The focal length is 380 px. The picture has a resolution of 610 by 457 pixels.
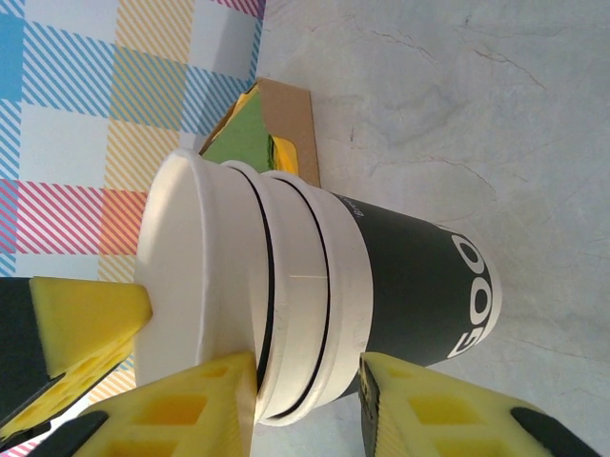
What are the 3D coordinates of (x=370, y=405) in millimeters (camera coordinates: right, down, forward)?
(15, 37, 79)

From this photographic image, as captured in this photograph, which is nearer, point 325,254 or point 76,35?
point 325,254

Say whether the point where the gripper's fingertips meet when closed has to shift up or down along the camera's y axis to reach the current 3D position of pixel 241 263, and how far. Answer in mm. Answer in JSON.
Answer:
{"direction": "up", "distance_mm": 27}

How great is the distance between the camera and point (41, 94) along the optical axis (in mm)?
419

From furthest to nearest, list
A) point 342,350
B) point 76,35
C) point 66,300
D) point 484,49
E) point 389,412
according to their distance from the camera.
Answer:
point 76,35
point 484,49
point 66,300
point 342,350
point 389,412

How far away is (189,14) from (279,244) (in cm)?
49.6

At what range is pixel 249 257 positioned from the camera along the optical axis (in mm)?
91

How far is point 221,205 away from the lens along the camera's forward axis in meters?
0.093

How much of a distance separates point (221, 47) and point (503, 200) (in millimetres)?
445

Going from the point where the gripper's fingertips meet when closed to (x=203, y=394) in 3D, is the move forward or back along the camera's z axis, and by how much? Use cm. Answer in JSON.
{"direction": "back", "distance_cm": 2.3}

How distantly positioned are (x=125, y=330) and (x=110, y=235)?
0.397 m

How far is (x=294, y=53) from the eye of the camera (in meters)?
0.396

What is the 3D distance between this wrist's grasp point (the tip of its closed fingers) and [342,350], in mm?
17

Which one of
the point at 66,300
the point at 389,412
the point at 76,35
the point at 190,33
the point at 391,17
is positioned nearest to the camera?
the point at 389,412

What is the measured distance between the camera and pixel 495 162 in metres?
0.204

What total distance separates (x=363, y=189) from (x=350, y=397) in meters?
0.165

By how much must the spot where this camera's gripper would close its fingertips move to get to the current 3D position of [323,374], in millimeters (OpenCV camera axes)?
(5, 5, 11)

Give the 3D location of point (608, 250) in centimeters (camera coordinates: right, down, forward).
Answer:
(13.2, 0.9, 15.9)

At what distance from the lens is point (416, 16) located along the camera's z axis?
25.6 cm

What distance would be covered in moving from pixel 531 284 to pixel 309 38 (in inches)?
12.16

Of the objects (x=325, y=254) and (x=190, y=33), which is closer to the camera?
(x=325, y=254)

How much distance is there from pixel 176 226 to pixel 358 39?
0.255 metres

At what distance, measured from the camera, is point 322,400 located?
0.111 meters

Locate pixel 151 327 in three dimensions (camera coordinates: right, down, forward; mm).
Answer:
(-57, 37, 143)

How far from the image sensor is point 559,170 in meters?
0.176

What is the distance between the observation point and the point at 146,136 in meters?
0.485

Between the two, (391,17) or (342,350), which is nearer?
(342,350)
